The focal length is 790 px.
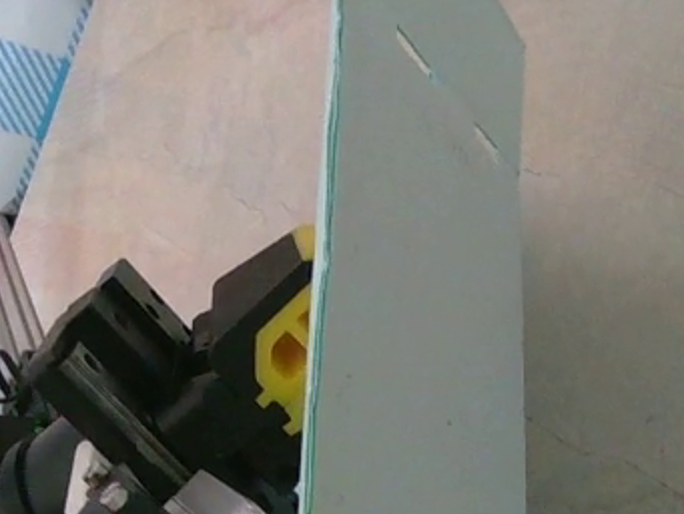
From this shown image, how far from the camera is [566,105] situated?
0.962 feet

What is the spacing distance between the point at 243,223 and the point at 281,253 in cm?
22.2

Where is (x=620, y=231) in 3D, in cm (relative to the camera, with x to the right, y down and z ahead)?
(9.2, -0.8, 26.8)

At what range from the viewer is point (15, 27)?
72.0 cm

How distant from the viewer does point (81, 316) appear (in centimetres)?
19.9

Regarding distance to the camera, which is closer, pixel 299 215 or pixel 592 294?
pixel 592 294

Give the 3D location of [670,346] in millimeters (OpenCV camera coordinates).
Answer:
(101, 28, 247)

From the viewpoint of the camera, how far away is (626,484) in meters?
0.249

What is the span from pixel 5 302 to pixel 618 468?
0.638 metres

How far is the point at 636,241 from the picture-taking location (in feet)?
0.861

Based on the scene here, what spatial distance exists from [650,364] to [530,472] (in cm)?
5.7

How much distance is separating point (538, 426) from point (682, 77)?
0.407ft

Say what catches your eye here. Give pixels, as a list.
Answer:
- card panel (432, 298)

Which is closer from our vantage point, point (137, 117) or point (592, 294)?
point (592, 294)

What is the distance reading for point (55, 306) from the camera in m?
0.637

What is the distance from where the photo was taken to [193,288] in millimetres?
471

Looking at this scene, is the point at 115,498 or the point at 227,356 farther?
the point at 227,356

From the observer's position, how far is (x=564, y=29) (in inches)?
11.78
